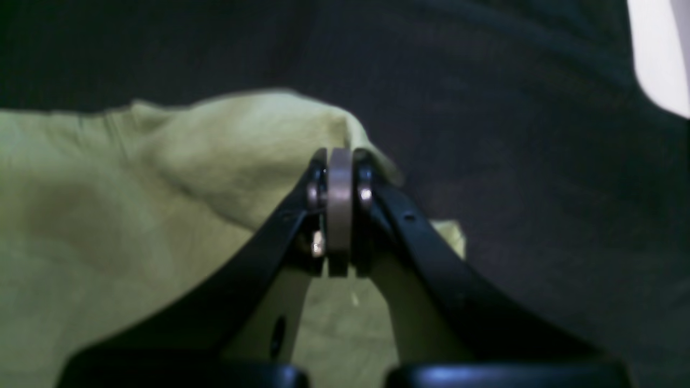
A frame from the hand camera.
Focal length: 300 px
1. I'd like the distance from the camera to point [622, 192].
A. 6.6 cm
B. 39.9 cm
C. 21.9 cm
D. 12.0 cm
C
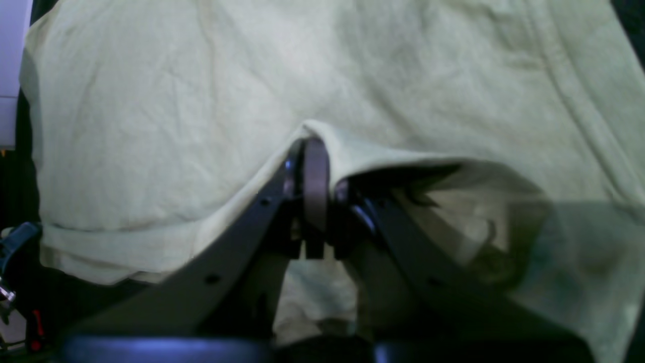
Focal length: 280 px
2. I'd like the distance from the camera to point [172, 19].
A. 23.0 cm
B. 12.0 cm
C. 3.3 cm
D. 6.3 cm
A
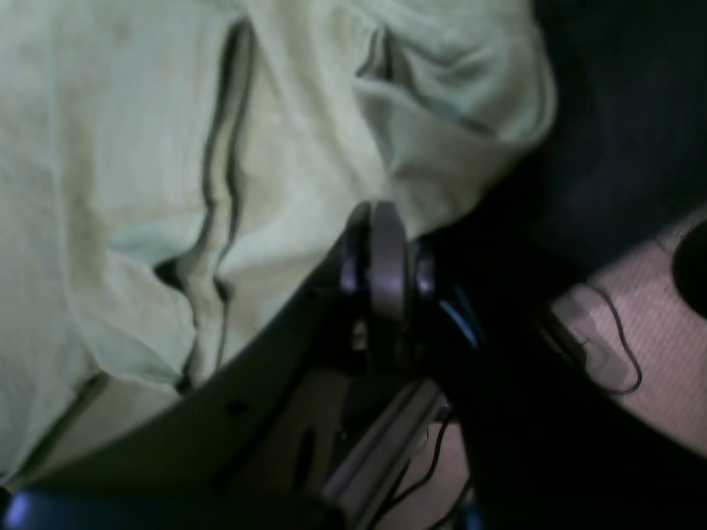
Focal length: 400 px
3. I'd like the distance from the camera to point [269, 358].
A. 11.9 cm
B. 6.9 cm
B
